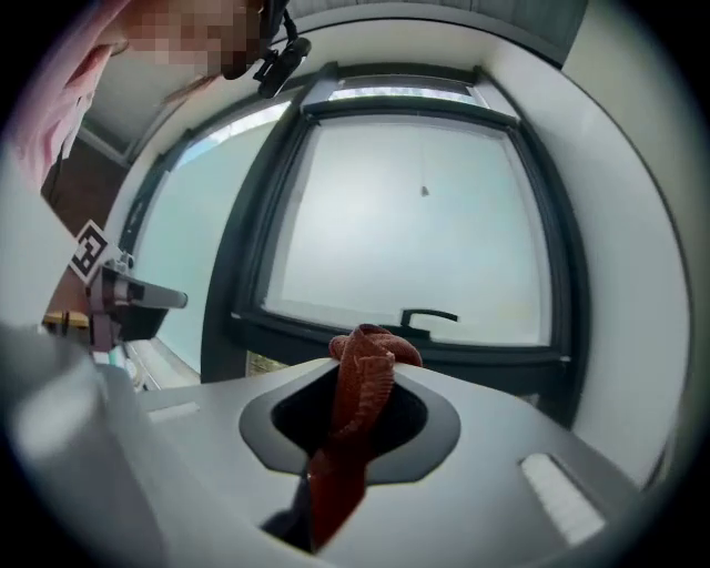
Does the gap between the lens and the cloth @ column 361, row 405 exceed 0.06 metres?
yes

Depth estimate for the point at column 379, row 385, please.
7.2 centimetres

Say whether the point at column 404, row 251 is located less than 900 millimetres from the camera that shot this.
yes

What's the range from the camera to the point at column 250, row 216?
42.3 centimetres

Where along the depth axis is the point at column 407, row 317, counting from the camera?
34.4 centimetres

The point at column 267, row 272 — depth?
43.5 centimetres

